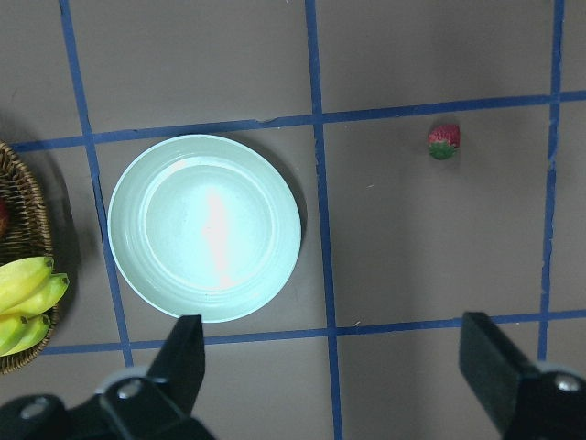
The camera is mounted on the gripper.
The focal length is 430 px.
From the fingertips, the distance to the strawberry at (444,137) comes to 0.308 m.
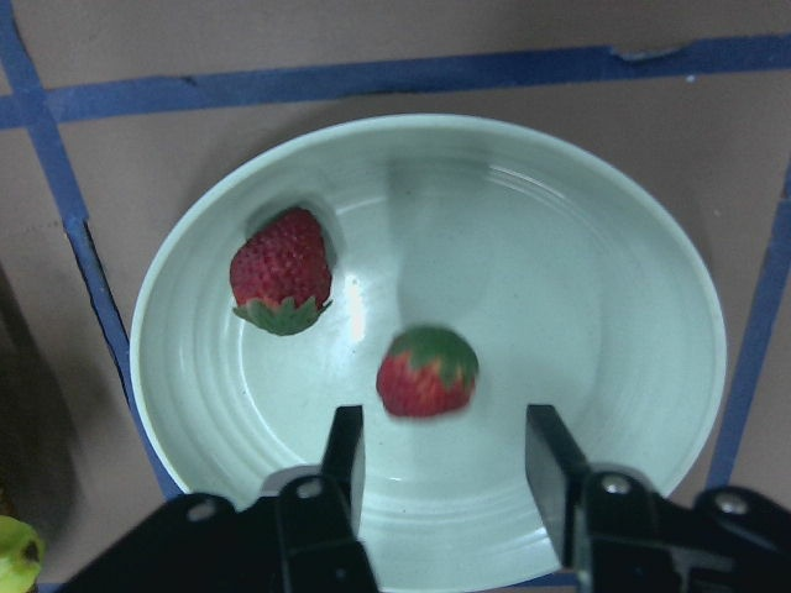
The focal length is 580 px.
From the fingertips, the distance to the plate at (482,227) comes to 0.066 m.
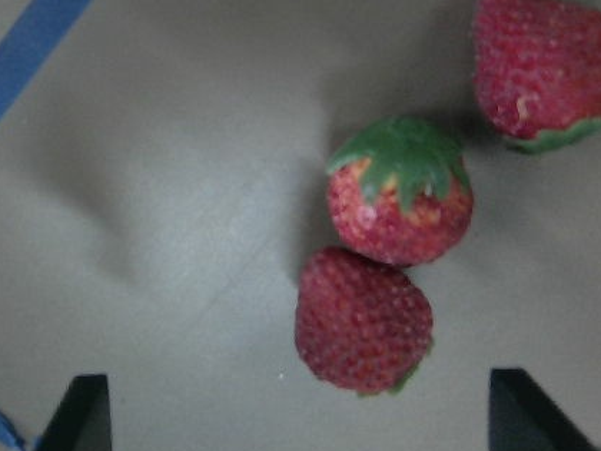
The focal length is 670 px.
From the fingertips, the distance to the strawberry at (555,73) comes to 0.093 m.
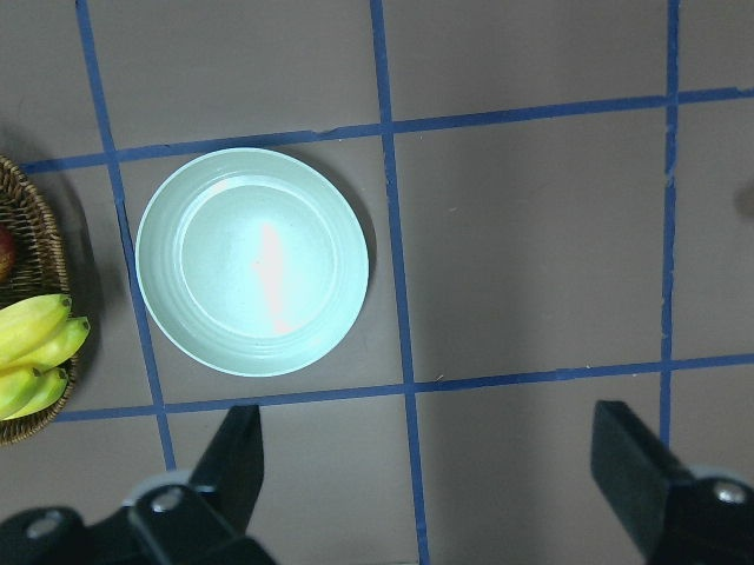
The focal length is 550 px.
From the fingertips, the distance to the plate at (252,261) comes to 0.355 m.
